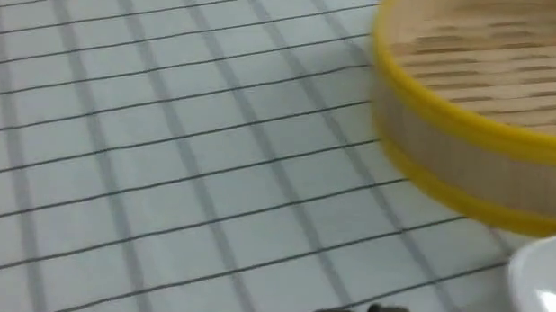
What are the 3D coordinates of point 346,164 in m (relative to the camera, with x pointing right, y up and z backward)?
(0.041, -0.005, -0.478)

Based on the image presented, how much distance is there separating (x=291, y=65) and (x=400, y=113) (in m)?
0.13

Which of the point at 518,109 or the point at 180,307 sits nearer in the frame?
the point at 180,307

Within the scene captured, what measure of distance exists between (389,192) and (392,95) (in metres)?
0.06

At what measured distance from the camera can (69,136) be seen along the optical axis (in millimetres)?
498

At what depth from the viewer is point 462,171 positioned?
16.79 inches

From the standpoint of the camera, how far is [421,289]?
1.315ft

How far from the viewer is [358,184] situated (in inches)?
18.25

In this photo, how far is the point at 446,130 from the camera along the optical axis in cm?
41.9

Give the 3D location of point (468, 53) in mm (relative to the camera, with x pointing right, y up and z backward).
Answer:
(121, 66, -512)

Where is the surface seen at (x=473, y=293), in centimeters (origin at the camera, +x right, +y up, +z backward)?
(9.7, -6.9, -40.0)

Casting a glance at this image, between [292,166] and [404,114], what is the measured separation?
7.5cm

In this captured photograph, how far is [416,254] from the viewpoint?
42.1cm

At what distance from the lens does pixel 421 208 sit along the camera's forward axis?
44.7cm

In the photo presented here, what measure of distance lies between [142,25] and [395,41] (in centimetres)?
19.7

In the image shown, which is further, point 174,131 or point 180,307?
point 174,131

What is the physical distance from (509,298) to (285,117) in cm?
18.6

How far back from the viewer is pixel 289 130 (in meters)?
0.50

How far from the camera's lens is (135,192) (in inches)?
18.07

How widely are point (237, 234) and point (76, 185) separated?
0.326ft

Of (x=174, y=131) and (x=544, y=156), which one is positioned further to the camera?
(x=174, y=131)
